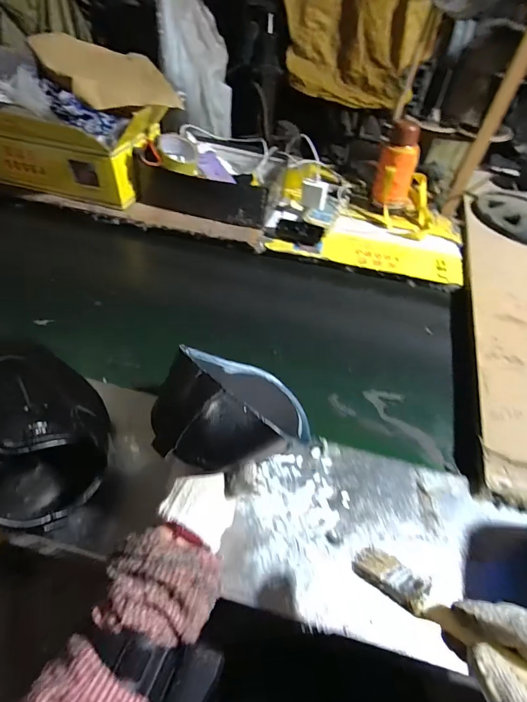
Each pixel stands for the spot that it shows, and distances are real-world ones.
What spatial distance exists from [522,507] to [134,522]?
0.505 metres

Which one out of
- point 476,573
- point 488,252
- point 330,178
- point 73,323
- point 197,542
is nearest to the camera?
point 197,542

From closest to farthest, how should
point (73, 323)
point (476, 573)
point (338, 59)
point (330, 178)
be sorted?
point (476, 573) < point (73, 323) < point (330, 178) < point (338, 59)

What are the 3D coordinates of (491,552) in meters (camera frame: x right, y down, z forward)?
(0.274, 0.242, 0.459)

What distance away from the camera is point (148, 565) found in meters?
0.318

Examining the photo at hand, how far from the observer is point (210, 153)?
3.219ft

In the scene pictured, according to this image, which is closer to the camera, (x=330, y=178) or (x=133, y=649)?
(x=133, y=649)

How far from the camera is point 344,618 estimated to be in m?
0.399

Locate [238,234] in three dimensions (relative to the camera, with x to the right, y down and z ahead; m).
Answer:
(-0.058, -0.270, 0.883)

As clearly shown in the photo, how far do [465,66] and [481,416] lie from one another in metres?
1.030

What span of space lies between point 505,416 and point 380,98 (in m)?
2.040

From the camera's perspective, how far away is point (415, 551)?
0.452 meters

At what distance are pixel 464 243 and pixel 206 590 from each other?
95.2 cm

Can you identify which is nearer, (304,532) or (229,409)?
(229,409)

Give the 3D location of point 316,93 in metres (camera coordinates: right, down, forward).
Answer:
(0.290, -1.403, 2.077)

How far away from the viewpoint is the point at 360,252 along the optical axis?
0.880 m

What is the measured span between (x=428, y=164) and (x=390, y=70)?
105.9 centimetres

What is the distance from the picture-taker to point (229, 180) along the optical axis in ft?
2.890

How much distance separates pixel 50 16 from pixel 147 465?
179.9cm

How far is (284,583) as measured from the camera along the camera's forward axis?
416 mm

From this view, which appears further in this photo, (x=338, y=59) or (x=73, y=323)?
(x=338, y=59)

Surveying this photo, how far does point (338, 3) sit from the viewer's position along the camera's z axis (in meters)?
1.827

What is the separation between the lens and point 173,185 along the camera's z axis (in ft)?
2.947
